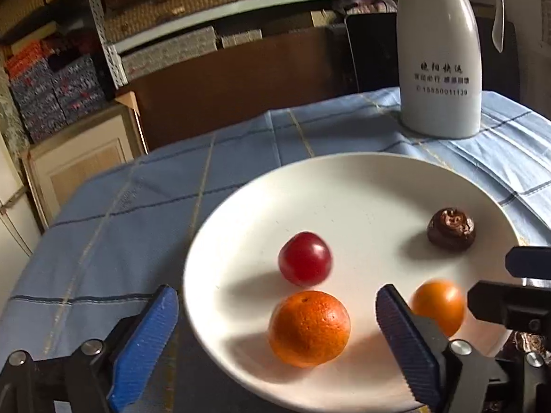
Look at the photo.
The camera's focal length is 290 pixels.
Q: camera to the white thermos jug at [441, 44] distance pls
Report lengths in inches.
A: 11.6
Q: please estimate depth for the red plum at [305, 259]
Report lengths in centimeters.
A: 18.8
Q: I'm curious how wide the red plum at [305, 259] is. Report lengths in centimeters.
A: 3.7
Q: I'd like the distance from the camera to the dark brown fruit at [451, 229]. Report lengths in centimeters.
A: 19.2
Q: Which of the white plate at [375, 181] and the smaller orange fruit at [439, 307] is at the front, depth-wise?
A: smaller orange fruit
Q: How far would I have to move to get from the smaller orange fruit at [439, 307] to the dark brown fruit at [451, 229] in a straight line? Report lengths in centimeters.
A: 8.9
